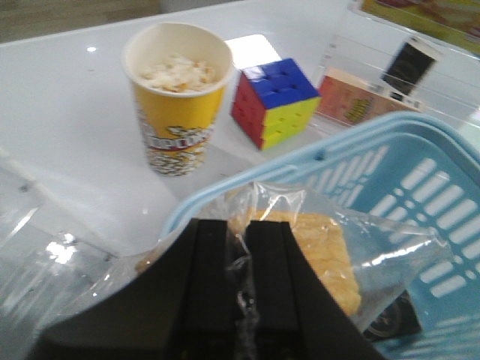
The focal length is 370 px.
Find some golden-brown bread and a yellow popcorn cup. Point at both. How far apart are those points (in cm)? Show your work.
Golden-brown bread: at (323, 254), depth: about 14.2 cm
Yellow popcorn cup: at (176, 97), depth: about 36.8 cm
Difference across the image: about 13.9 cm
Depth difference = 36.8 - 14.2 = 22.6 cm
Total distance = sqrt(difference across the image^2 + depth difference^2) = sqrt(13.9^2 + 22.6^2) = 26.5 cm
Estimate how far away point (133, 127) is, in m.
0.558
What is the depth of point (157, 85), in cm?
38.1
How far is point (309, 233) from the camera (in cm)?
14.7
